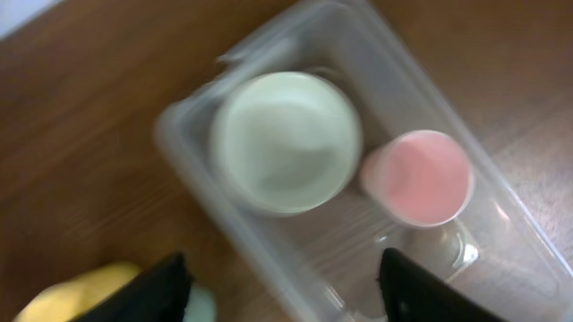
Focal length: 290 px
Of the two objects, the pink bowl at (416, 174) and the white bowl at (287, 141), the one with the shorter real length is the pink bowl.
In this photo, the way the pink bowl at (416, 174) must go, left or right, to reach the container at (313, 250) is left.
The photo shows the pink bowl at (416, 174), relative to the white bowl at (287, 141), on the right.
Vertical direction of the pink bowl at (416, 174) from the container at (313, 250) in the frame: up
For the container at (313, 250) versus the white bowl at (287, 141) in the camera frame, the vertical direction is down.
